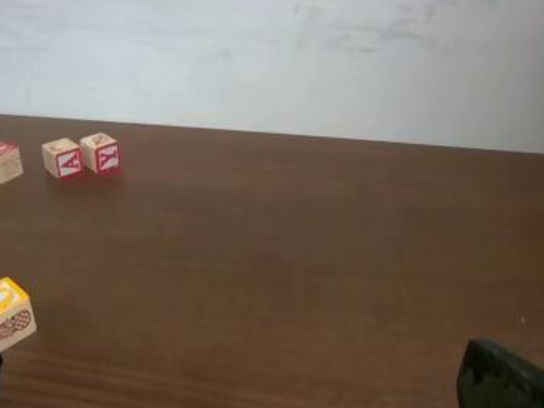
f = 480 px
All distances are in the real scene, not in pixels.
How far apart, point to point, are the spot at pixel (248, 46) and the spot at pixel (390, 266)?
31.2 cm
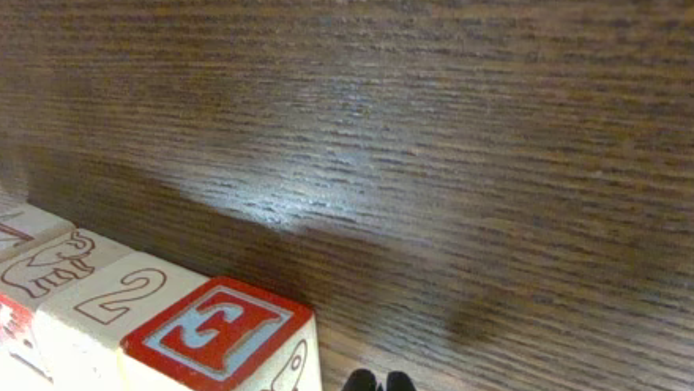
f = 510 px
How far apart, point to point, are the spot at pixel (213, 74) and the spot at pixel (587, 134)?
6.9 cm
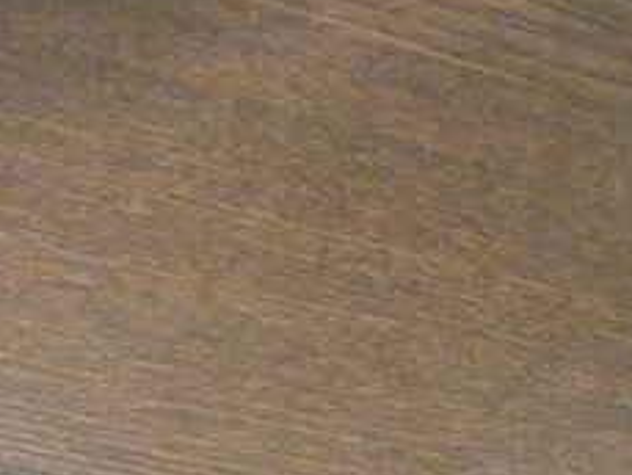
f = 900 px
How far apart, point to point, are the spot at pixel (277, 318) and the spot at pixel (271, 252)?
1.7 cm
